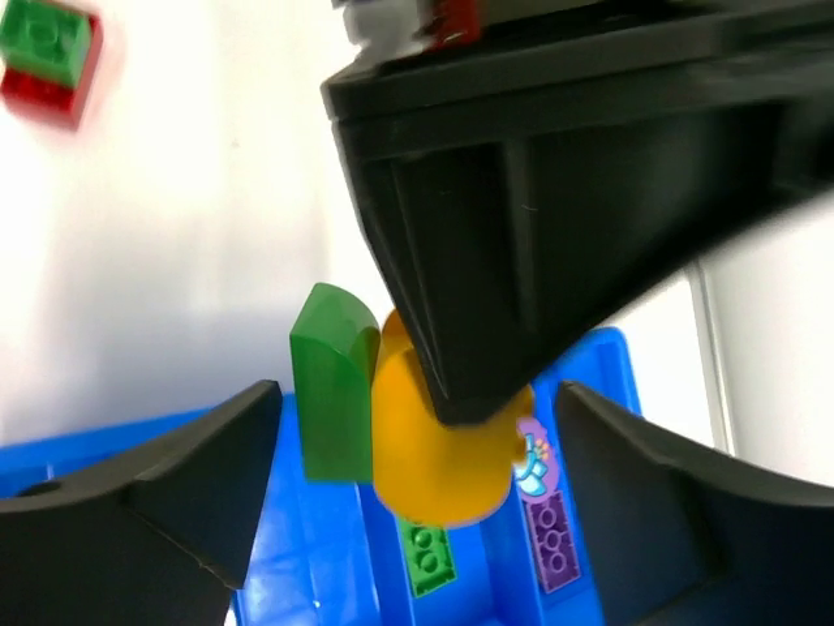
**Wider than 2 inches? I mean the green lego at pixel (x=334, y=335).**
no

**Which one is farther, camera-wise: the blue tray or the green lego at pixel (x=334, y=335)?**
blue tray

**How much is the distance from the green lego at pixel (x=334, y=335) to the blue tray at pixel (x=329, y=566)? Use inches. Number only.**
9.6

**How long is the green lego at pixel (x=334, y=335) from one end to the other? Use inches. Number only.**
2.1

